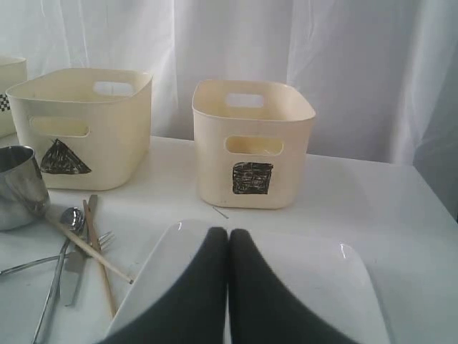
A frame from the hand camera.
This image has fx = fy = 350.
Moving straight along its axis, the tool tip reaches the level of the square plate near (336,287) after 21.9 centimetres.
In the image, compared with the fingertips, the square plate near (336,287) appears lower.
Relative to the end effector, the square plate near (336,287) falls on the right.
